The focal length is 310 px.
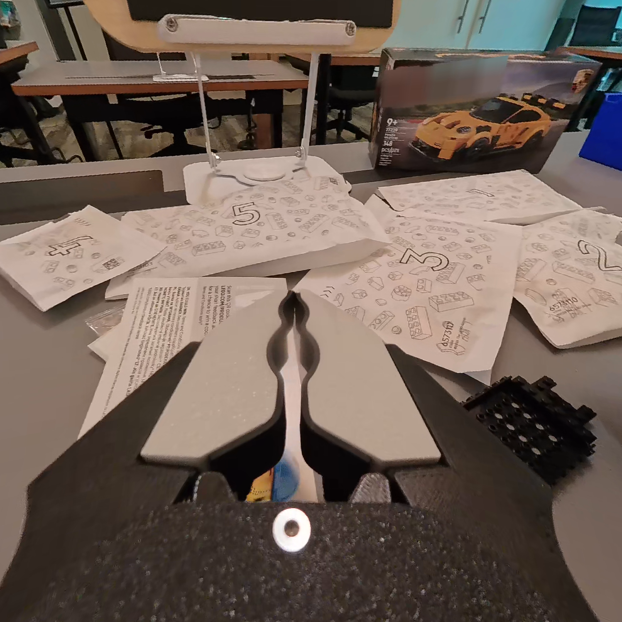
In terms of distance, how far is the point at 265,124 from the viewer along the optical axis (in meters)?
2.49

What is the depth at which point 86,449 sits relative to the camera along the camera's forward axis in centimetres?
6.1

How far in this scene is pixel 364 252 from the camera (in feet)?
0.97

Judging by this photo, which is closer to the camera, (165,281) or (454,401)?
(454,401)

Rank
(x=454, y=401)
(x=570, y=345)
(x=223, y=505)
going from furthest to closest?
(x=570, y=345), (x=454, y=401), (x=223, y=505)

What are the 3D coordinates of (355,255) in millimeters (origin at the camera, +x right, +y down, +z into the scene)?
(40, -52, 294)

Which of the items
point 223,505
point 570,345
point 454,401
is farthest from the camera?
point 570,345

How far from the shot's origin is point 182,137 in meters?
2.06

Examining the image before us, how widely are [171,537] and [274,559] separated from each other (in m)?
0.02

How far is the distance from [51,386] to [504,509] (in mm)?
241

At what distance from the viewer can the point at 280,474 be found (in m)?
0.16

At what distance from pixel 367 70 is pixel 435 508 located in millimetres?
1979

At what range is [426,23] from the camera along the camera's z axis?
4.19 m

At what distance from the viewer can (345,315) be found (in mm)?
109

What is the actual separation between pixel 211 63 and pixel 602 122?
1.82 metres

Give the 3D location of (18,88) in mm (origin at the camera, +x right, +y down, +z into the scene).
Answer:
(-1101, -835, 1128)

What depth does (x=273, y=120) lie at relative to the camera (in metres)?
1.81

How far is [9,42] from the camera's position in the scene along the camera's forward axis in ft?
4.88

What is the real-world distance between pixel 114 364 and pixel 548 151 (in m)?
0.63

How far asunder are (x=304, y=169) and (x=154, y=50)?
23.3cm

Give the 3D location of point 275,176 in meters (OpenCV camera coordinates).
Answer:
(-0.052, -0.191, 0.442)

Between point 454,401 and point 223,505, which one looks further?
point 454,401
